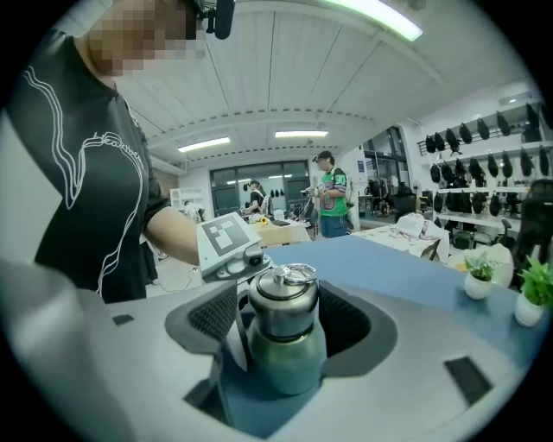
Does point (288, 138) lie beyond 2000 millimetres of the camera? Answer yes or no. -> Yes.
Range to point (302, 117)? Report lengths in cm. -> 215.9 centimetres.
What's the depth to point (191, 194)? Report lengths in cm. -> 359.3 centimetres.
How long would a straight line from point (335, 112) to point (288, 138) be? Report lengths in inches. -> 58.2 inches.
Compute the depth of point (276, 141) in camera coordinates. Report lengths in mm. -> 3416 millimetres.
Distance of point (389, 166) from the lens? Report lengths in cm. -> 409.5 centimetres.
